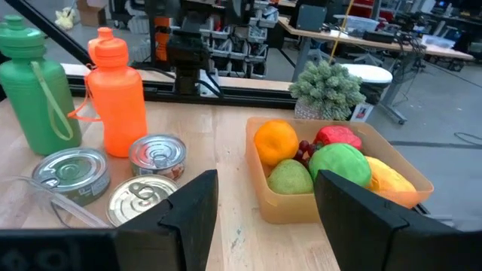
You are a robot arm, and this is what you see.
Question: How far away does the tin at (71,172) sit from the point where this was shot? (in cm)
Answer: Approximately 32.3 centimeters

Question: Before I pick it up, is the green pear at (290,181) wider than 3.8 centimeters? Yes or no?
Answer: Yes

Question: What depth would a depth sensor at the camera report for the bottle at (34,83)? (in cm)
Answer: Approximately 31.4 centimeters

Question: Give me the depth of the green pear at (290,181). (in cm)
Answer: Approximately 31.9 centimeters

